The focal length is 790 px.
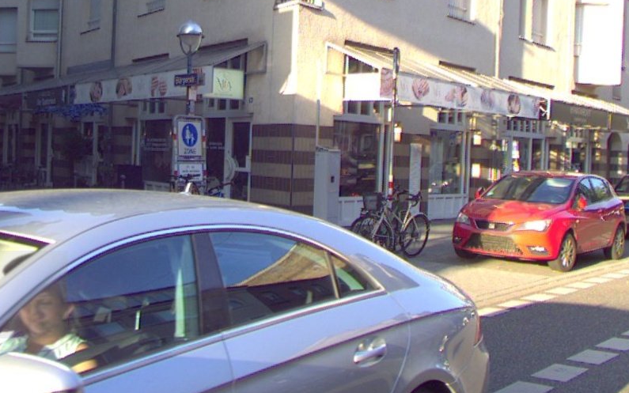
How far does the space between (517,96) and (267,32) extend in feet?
22.6

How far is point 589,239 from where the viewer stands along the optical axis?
13.2m

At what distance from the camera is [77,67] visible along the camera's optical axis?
23.3 m

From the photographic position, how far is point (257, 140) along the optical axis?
15.8 m

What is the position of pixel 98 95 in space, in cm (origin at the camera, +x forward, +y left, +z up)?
(1886, 535, 242)

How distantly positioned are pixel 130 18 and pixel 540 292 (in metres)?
13.9

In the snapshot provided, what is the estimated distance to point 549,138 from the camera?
2557 cm

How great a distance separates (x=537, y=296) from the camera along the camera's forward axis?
389 inches

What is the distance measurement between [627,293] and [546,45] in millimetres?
15302

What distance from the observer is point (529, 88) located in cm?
2022

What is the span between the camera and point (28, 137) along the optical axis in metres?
26.8

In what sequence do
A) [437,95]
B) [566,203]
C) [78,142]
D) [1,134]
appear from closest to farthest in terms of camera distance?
[566,203]
[437,95]
[78,142]
[1,134]

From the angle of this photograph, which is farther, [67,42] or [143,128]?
[67,42]

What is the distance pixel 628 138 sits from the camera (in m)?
31.1

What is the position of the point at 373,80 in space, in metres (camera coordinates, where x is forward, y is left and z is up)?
(15.84, -1.11, 2.21)

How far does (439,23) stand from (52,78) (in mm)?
11860

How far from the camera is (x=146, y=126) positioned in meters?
21.6

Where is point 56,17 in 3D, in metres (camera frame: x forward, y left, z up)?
(25.17, 8.65, 5.79)

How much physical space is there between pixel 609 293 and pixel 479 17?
11.9 m

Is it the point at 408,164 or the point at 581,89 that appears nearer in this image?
the point at 408,164

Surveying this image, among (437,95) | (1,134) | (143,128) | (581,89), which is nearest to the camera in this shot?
(437,95)

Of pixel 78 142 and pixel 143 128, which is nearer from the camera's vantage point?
pixel 143 128

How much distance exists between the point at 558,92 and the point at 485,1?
6.07 metres
